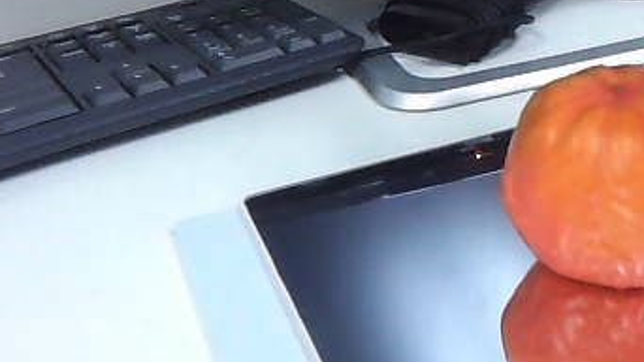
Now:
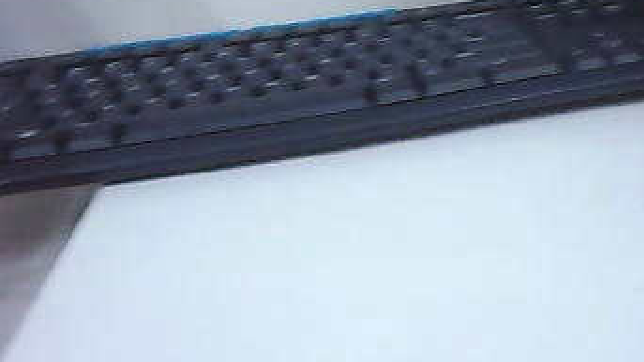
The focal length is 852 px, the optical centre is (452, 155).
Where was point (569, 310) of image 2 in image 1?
out of view
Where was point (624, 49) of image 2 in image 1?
[148, 78]
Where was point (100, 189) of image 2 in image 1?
out of view
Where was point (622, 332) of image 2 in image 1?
out of view
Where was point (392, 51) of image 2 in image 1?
out of view
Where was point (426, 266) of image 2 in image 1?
out of view
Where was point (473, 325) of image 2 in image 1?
out of view
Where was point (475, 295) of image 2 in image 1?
out of view
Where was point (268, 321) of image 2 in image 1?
out of view
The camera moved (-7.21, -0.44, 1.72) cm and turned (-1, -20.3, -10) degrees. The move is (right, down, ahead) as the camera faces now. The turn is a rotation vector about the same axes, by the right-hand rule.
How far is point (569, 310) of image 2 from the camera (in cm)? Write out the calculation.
In image 1: out of view, so can't triangulate
Depth by eye ≈ 29.2 cm
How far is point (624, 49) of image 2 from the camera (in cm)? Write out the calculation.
In image 1: (148, 78)
Lens distortion: small
Corrected for the turn = (148, 78) rotated by (1, 20.3, 10) degrees = (478, 44)
Parallax in x = 478 - 624 = -146 px
Pixels from centre = 478 - 452 = 26 px
Depth = (focal length * move right - pixels from centre * move ahead) / parallax = (852 * (-7.21) - 26 * 1.72) / (-146) = (-6142.92 - 44.72) / (-146) = -6187.64 / (-146) = 42.4 cm
